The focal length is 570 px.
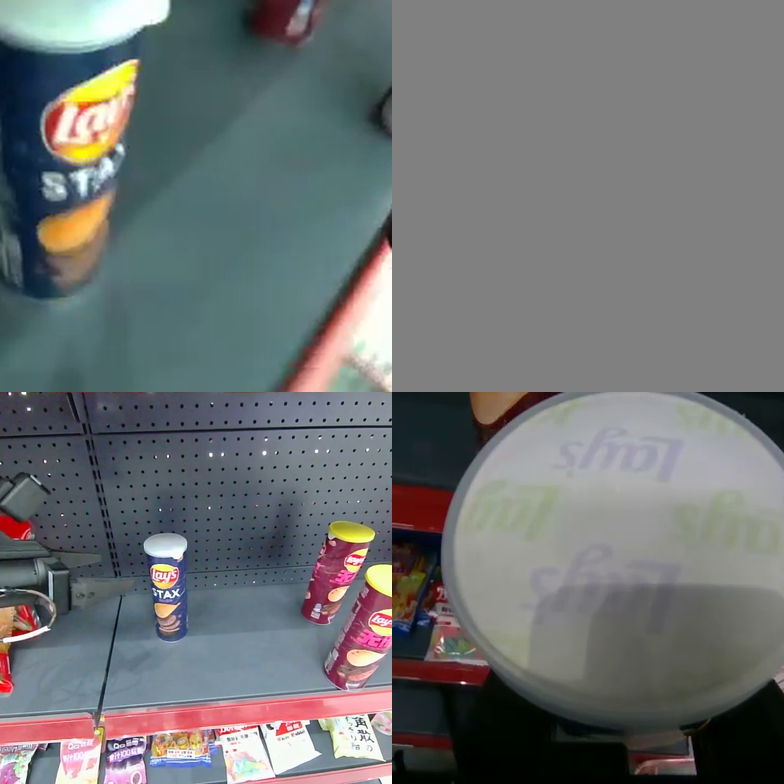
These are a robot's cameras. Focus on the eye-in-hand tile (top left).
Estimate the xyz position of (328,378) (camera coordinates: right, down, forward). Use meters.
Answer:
(0.085, 0.120, 0.381)

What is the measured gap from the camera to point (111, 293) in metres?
0.367

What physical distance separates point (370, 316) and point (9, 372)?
0.817ft

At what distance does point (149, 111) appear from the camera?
470 mm

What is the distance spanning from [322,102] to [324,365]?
23.4 cm

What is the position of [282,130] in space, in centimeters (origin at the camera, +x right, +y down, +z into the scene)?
(6.8, -5.1, 48.5)

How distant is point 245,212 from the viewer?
42.6 cm

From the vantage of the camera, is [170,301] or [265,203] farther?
[265,203]

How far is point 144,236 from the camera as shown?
1.302ft

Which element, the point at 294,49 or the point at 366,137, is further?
the point at 294,49

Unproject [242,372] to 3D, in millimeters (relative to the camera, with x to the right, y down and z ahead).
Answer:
(28, 108, 351)

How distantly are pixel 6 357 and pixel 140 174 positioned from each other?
0.167m

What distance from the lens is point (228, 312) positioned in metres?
0.375

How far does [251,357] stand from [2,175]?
19.3 centimetres

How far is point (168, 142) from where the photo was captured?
454 millimetres

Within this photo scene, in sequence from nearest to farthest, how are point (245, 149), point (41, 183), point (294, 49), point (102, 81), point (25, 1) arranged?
point (25, 1) < point (102, 81) < point (41, 183) < point (245, 149) < point (294, 49)

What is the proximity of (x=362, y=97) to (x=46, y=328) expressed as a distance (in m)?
0.341

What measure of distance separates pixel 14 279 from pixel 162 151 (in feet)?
0.524

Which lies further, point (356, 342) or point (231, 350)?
point (356, 342)

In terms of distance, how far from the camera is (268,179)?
17.74 inches

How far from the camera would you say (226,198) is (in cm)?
43.1

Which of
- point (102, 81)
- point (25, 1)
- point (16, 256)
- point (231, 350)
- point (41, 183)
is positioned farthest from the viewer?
point (231, 350)

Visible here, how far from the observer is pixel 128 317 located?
1.178 feet
